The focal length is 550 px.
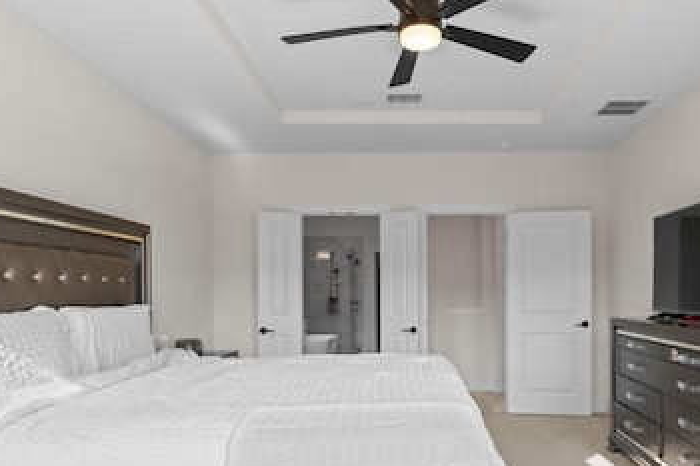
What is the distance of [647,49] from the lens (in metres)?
3.17

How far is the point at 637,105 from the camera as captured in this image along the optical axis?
13.4 ft

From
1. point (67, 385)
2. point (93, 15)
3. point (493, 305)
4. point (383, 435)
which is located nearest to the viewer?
point (383, 435)

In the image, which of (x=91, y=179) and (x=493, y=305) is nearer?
(x=91, y=179)

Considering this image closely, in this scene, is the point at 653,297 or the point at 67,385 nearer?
the point at 67,385

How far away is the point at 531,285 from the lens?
5.20 meters

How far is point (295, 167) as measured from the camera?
5.72 meters

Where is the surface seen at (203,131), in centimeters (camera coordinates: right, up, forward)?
(-122, 84, 505)

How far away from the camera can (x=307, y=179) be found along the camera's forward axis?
18.7ft

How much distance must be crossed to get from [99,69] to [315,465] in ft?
9.98

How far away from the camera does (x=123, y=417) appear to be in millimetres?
1929

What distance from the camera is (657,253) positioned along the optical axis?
3.66 m

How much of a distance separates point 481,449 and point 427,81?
2.94m

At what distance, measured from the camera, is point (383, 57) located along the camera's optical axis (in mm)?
3638

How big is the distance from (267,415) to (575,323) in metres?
4.03

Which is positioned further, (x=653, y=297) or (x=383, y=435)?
(x=653, y=297)

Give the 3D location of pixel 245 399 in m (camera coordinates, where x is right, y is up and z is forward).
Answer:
(-0.41, -0.68, 2.22)

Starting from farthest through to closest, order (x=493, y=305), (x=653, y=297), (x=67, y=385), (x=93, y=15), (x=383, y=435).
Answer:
(x=493, y=305)
(x=653, y=297)
(x=93, y=15)
(x=67, y=385)
(x=383, y=435)

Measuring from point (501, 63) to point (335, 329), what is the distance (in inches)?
185

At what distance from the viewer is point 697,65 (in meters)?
3.34

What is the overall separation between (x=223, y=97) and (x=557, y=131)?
278cm

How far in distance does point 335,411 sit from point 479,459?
0.55 meters

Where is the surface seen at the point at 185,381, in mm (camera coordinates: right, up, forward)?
(-776, -727, 2698)
